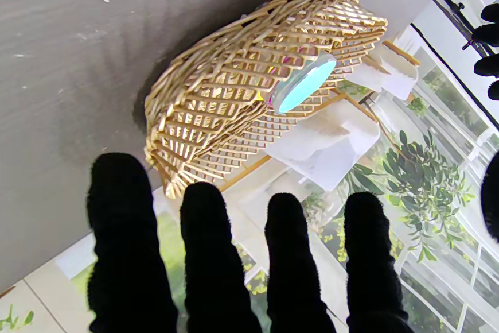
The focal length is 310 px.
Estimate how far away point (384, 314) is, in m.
0.11
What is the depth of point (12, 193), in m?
0.25
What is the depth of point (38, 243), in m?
0.38
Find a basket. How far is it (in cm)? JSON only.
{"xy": [212, 120], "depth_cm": 24.1}
